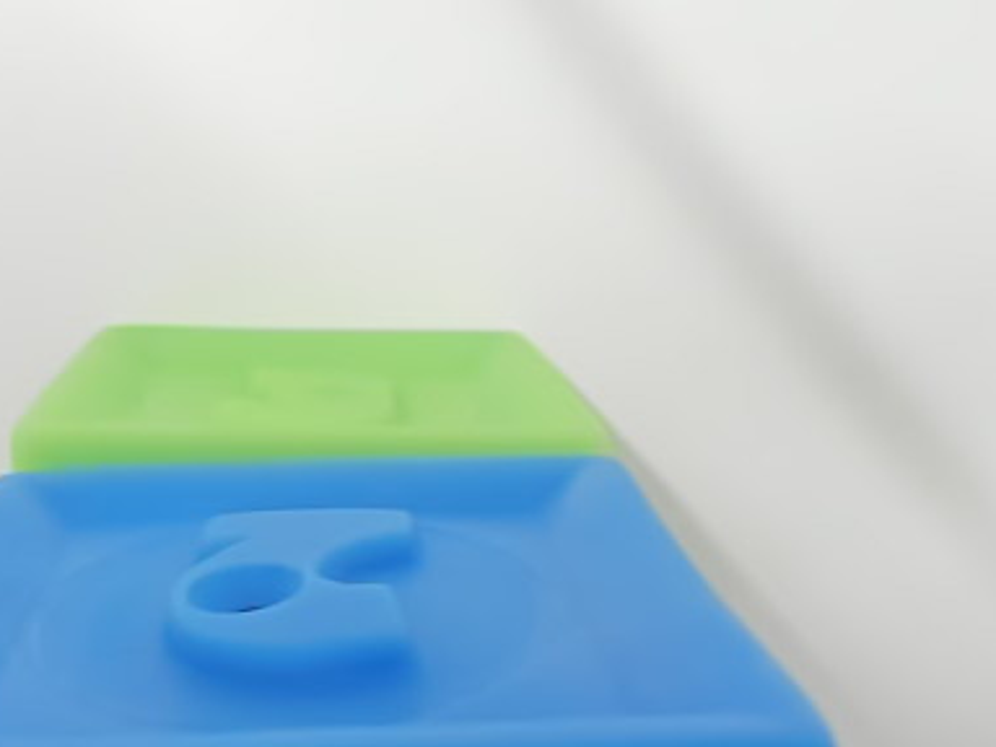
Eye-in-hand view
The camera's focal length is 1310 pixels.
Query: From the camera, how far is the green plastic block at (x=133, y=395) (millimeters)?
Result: 132 millimetres
